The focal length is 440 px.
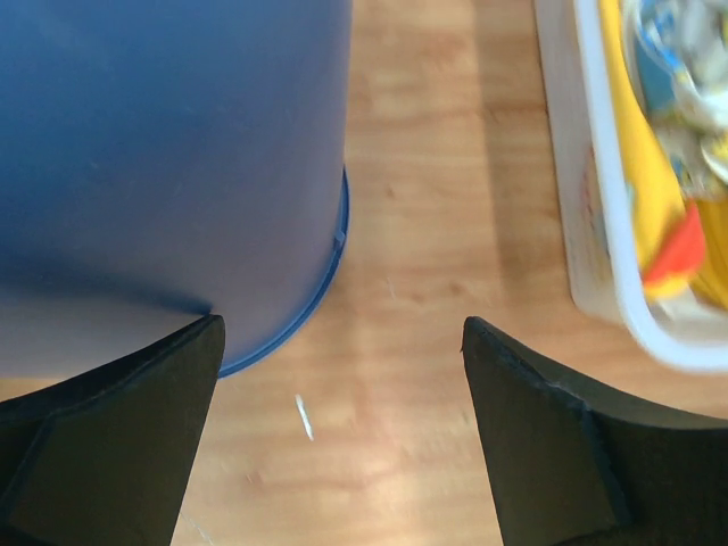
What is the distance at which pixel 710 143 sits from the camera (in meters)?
0.226

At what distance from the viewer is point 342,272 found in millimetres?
306

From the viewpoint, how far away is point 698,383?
0.321 metres

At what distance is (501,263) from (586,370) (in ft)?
0.317

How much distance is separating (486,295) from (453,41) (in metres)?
0.205

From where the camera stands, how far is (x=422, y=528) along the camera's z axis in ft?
0.917

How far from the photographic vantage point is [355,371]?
0.964 feet

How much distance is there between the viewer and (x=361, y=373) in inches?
11.57

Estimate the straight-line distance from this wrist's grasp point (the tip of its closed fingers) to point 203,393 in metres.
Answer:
0.047

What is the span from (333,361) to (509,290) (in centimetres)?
13.5

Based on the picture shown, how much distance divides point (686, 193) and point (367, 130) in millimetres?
206

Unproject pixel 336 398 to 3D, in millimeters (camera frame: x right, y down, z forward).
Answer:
(-16, 84, 289)

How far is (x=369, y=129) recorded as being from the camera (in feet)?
1.079

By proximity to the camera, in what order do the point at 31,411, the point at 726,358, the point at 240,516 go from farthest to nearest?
the point at 240,516 → the point at 726,358 → the point at 31,411

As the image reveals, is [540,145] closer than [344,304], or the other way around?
[344,304]

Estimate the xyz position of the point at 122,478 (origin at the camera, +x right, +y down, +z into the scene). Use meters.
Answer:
(-0.047, 0.041, 0.087)

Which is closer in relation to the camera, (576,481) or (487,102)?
(576,481)

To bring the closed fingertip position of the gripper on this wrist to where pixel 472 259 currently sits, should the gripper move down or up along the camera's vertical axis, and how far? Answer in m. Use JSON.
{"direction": "up", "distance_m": 0.027}

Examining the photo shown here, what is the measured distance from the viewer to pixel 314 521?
0.273 m

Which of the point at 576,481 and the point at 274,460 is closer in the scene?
the point at 576,481

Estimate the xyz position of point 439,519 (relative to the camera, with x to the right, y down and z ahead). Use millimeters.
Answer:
(51, 160, 282)

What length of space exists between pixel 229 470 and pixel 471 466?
156 mm

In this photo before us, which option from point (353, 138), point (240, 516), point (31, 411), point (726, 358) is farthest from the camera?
point (353, 138)

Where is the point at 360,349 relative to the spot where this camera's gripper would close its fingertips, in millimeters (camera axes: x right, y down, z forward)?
(6, 34, 148)

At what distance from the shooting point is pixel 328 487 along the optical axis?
278mm

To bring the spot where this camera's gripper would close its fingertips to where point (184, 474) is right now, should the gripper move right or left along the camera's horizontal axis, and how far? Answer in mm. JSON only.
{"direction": "left", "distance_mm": 41}

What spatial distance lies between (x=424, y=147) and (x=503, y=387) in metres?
0.254
